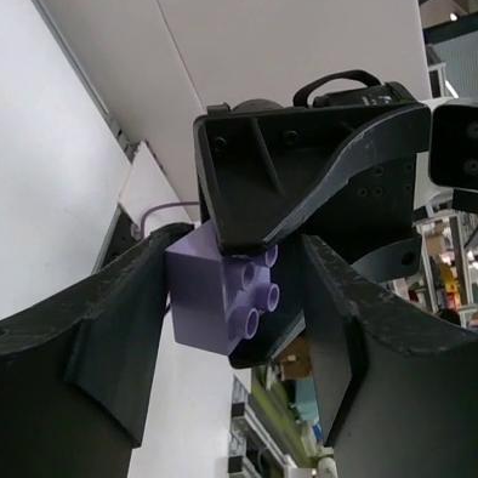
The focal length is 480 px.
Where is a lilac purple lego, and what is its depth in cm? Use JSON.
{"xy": [220, 295], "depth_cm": 13.3}
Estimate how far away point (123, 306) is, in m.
0.10
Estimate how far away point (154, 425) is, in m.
0.70
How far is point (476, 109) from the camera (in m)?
0.22
